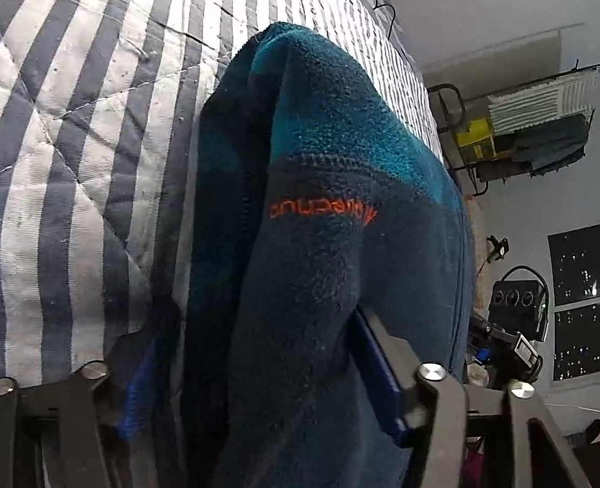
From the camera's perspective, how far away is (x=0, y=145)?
0.07m

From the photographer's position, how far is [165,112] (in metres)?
0.13

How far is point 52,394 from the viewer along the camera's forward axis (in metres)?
0.06

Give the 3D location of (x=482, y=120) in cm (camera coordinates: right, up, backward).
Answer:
(135.5, 85.5, -204.6)

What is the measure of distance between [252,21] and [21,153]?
180 millimetres

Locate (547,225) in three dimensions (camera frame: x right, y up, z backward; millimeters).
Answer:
(2679, 139, -2854)

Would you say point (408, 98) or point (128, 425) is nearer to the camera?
point (128, 425)

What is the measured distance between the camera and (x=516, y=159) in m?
2.11

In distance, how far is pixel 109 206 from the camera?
0.11m

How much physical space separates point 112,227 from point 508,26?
2419mm

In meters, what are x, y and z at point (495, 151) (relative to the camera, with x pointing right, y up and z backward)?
(1.604, 0.704, -2.291)

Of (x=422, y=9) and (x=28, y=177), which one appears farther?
(x=422, y=9)

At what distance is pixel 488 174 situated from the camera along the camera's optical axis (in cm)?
248.2

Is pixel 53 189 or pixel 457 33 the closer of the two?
pixel 53 189

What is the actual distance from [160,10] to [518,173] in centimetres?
295.8

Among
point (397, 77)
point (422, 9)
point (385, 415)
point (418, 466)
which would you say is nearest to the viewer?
point (418, 466)

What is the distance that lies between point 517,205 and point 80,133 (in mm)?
3778

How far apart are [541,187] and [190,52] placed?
3791mm

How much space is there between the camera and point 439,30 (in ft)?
5.37

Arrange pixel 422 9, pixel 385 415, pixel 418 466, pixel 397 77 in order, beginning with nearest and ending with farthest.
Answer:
pixel 418 466
pixel 385 415
pixel 397 77
pixel 422 9

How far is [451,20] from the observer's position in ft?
5.04

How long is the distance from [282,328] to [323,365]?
18 millimetres

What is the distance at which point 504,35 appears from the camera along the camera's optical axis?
1576mm
